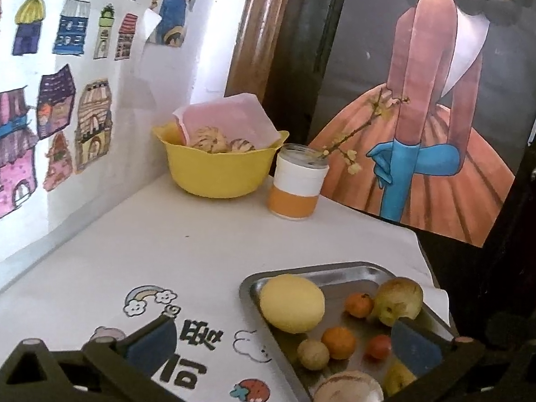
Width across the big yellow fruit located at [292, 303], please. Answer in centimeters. 6.0 cm
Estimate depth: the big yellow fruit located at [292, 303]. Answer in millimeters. 291 mm
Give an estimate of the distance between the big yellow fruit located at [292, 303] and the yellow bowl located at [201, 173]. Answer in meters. 0.270 m
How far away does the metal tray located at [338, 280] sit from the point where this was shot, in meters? 0.403 m
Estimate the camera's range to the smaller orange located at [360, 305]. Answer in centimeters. 34.3 cm
